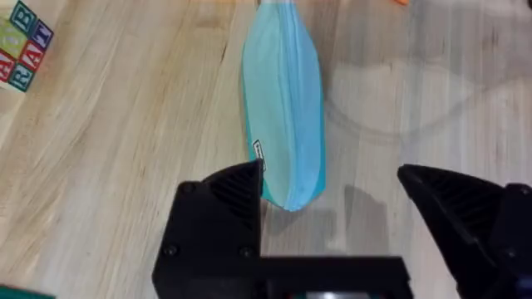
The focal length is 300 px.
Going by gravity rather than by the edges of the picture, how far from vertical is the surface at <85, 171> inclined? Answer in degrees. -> 90
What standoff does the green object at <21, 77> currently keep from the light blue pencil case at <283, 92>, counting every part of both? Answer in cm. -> 25.8
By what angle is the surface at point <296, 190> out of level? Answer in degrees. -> 66
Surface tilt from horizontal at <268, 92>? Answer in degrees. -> 56
